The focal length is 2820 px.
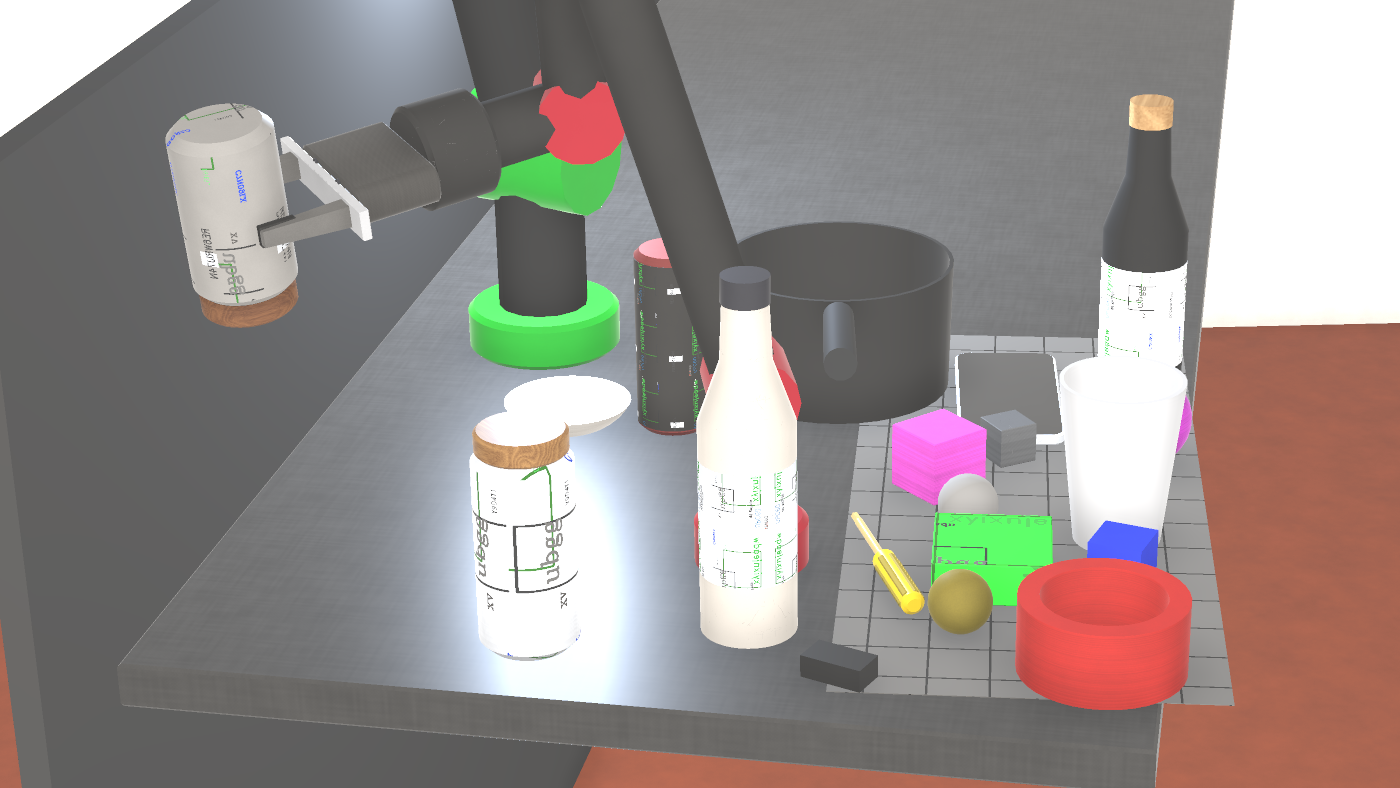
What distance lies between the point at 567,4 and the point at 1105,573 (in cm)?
47.1

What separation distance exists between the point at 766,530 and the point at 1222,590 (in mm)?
1988

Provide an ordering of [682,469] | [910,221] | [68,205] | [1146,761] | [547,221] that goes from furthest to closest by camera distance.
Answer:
[910,221] → [547,221] → [682,469] → [68,205] → [1146,761]

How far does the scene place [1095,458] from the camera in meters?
1.788

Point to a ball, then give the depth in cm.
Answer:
(960, 601), 169.8 cm

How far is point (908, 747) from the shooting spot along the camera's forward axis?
63.72 inches

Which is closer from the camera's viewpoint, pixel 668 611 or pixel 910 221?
pixel 668 611

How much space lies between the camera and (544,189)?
207.4 centimetres

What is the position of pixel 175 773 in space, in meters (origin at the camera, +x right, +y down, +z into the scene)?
(-0.362, 0.262, 1.943)

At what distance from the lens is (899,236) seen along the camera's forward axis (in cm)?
212.1

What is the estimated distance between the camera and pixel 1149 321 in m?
1.981

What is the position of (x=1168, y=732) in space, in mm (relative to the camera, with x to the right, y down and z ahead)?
(538, 389, 3235)

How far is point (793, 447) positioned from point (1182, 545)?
0.306 meters

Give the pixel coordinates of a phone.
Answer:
(1011, 390)

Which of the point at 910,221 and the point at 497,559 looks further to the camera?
the point at 910,221

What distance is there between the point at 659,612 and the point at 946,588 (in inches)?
7.21

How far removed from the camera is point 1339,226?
4330 mm

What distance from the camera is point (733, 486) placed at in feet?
5.475

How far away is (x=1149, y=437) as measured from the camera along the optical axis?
69.90 inches
